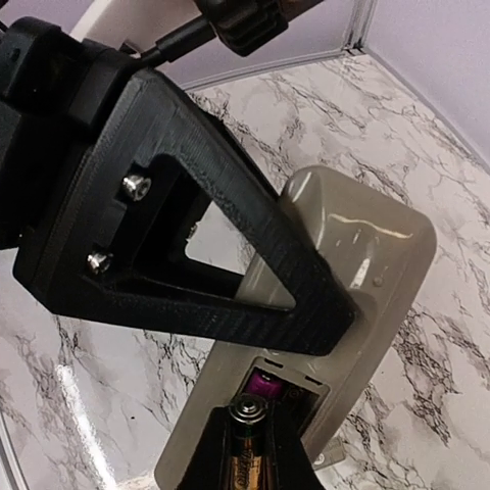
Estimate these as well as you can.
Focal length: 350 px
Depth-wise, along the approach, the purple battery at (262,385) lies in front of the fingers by 0.7 centimeters.
